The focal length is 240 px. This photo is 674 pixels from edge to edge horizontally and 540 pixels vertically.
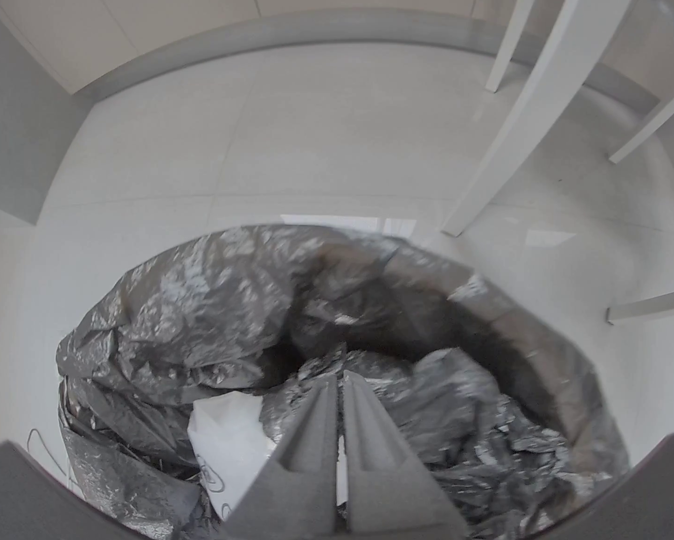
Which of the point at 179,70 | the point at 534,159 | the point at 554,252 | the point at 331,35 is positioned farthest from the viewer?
the point at 179,70

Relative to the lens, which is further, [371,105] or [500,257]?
[371,105]

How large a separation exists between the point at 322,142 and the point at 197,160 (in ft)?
0.813

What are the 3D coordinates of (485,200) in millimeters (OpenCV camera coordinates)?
(161, -72, 228)

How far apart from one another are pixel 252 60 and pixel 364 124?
0.391 meters

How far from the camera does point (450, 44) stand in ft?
1.359

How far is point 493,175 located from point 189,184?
471mm

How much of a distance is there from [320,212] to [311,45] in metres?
0.490

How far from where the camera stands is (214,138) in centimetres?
41.0

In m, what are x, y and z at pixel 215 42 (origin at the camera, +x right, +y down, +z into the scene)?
(-0.325, -0.593, 0.433)

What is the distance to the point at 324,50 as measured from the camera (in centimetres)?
44.6

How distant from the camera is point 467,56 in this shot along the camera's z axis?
411mm

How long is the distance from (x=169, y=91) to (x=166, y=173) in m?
0.326

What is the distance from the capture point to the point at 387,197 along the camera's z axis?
0.346 m

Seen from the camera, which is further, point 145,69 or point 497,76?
point 145,69

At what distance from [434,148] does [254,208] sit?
12.32 inches

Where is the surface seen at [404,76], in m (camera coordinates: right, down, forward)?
(0.142, -0.400, 0.404)

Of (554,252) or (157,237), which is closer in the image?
(554,252)

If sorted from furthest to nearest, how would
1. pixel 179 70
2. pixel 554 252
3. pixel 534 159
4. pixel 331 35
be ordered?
pixel 179 70 > pixel 331 35 > pixel 534 159 > pixel 554 252

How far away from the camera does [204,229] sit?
0.365 metres

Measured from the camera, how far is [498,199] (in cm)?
32.8

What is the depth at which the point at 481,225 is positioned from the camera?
1.058 ft

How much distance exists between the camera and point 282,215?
356 millimetres
